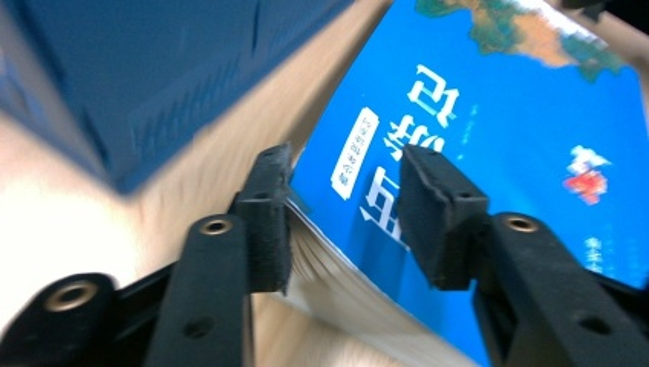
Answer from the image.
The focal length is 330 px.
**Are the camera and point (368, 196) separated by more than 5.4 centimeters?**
Yes

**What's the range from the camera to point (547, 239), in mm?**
68 millimeters

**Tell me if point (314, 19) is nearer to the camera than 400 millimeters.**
Yes

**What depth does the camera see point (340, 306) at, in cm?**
11.3 centimeters

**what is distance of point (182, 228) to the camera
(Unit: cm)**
13.6 centimeters

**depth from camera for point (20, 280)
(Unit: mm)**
113 millimeters

